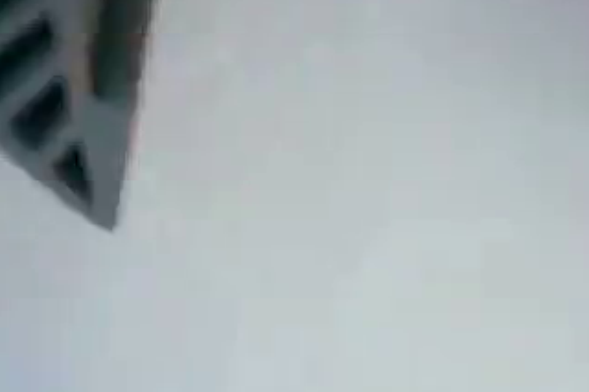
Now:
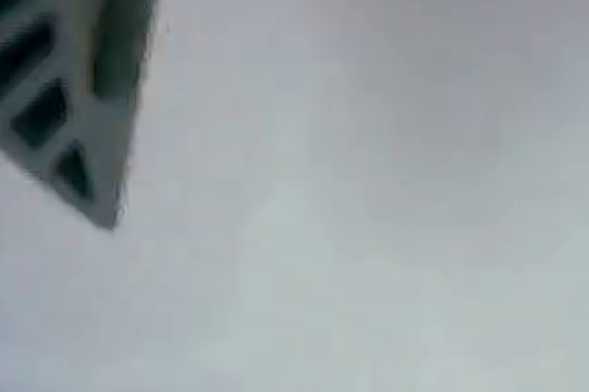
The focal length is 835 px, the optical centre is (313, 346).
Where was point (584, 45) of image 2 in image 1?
[543, 254]
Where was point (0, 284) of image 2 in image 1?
out of view
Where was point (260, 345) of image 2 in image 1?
out of view
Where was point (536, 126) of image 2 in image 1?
[506, 319]
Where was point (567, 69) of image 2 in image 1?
[530, 273]
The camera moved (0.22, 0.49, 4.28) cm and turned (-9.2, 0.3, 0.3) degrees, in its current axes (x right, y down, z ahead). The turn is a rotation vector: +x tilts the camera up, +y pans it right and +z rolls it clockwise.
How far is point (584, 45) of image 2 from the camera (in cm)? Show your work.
Same point in image 1: (543, 254)
Lens distortion: small
With the camera's turn undone = (543, 254) rotated by (9.2, -0.3, -0.3) degrees = (545, 114)
Shift in y = 114 - 45 = 69 px
Pixels from centre = 114 - 346 = -232 px
Depth = (focal length × move down - pixels from centre × move ahead) / shift = (835 × 0.49 - (-232) × 4.28) / 69 = (409.15 - (-992.96)) / 69 = 1402.11 / 69 = 20.3 cm
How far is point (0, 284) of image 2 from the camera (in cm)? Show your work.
Same point in image 1: out of view, so can't triangulate
Depth by eye ≈ 18.9 cm
